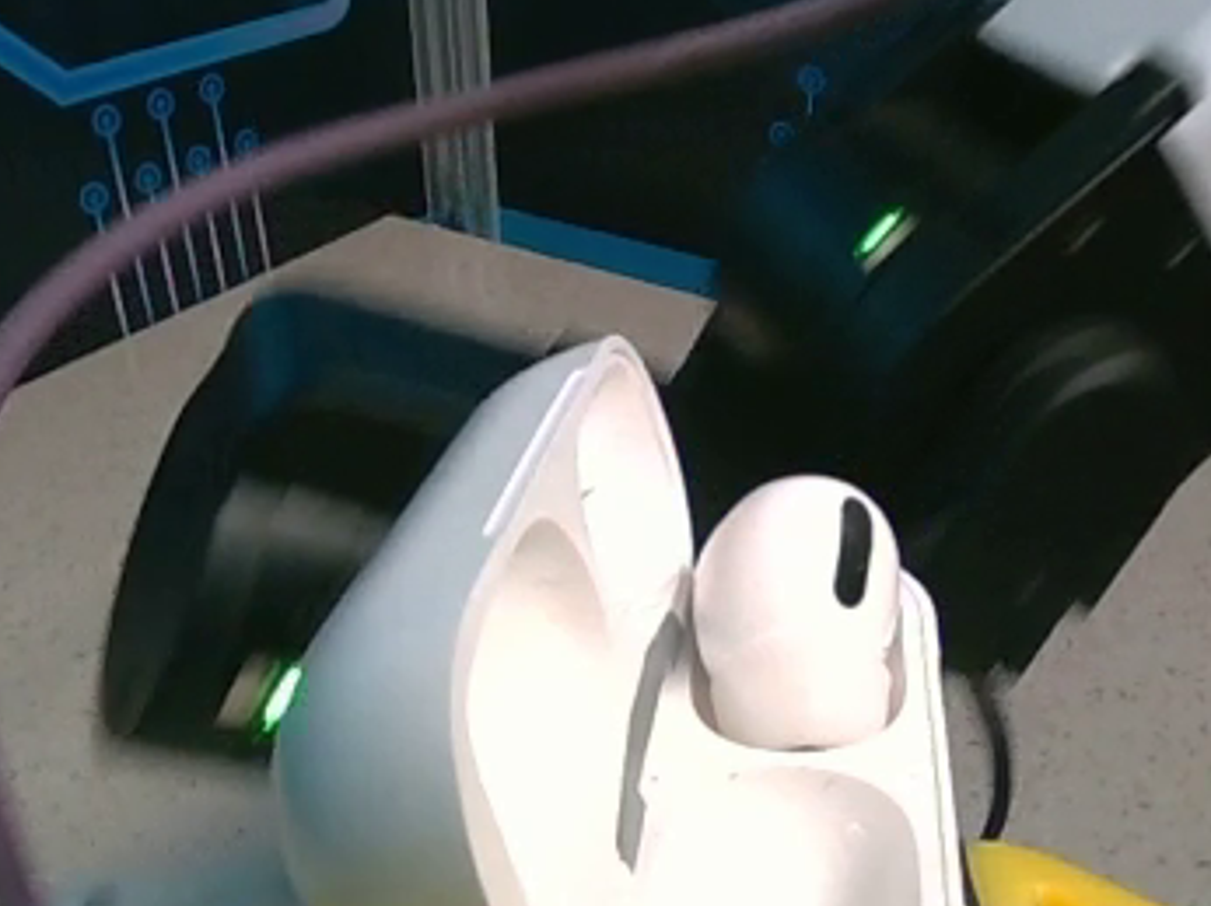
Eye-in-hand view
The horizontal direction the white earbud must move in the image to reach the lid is left.
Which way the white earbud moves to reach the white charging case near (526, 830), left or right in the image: left.
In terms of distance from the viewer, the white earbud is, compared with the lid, farther.
